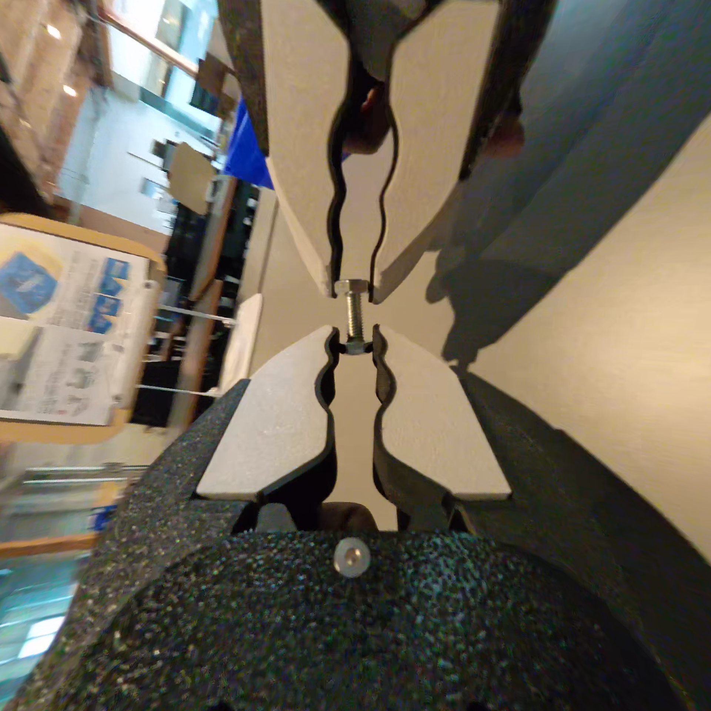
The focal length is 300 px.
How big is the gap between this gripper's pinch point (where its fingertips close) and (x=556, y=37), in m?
0.183

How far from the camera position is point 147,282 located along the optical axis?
501mm

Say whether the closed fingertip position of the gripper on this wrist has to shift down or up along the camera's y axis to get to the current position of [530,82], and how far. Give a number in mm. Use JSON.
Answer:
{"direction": "up", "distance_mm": 136}

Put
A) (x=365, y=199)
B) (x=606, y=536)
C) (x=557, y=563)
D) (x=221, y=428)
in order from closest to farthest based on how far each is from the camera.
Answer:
1. (x=557, y=563)
2. (x=221, y=428)
3. (x=606, y=536)
4. (x=365, y=199)

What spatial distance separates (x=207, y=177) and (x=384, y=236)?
219.2 centimetres

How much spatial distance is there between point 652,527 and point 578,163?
142 millimetres

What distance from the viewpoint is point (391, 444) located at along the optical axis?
74mm

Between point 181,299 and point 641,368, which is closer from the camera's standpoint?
point 641,368

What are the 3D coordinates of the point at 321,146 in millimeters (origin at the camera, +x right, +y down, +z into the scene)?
(-11, -69, 98)

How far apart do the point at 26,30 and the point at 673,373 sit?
7.591m

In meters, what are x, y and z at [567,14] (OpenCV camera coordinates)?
(0.106, -0.170, 0.149)

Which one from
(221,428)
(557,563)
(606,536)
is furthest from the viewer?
(606,536)

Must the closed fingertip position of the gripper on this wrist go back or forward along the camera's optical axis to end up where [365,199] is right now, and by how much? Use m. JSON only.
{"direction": "forward", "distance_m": 0.136}

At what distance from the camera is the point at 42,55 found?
462.0 centimetres

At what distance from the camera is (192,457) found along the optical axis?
0.231 ft

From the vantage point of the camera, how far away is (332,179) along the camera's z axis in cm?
10.2

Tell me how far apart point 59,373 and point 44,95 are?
7343 mm

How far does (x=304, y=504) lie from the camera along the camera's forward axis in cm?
7.2

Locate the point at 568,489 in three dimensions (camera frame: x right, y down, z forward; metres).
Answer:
(0.079, 0.050, 0.110)

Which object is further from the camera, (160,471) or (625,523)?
(625,523)

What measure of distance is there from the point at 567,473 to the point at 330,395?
0.093 meters

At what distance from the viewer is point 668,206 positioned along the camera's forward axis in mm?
103

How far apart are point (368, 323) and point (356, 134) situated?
12.6 cm

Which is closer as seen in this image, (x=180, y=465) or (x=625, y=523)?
(x=180, y=465)

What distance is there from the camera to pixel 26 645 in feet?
14.587

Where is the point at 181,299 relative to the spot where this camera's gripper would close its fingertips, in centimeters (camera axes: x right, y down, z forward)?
(-129.1, -40.4, 207.2)

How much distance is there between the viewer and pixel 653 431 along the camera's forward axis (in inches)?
3.76
